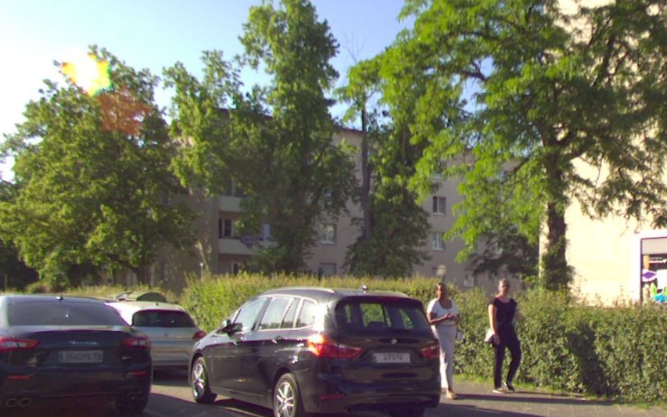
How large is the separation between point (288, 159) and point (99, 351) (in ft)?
118

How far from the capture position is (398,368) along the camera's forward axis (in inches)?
330

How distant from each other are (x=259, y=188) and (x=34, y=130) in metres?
24.1

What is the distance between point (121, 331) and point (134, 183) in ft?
142

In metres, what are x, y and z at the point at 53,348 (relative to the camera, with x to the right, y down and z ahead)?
(-2.67, 1.33, 7.83)

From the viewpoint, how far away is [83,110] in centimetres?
5299

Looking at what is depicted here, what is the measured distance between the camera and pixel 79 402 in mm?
7812

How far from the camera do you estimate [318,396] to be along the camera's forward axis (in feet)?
26.6

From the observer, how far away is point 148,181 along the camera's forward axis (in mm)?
48760

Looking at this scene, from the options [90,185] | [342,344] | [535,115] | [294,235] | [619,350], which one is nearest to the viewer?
[342,344]

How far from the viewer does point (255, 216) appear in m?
44.8

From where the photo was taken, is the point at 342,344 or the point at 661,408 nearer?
the point at 342,344

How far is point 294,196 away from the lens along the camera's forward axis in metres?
45.2

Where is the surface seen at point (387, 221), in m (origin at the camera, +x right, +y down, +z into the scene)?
(2.85, 0.66, 40.41)

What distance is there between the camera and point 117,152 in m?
51.9

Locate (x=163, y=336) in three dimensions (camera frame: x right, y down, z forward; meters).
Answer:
(-1.78, 1.33, 8.49)

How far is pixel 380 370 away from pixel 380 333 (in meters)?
0.39

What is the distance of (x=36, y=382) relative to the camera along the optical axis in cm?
764

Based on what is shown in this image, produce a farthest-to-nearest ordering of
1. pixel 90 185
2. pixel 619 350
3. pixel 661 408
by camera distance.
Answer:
pixel 90 185, pixel 619 350, pixel 661 408

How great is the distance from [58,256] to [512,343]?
52.7 metres

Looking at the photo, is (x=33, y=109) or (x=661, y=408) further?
(x=33, y=109)

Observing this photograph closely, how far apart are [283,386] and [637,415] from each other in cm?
447

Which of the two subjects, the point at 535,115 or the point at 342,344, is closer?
the point at 342,344
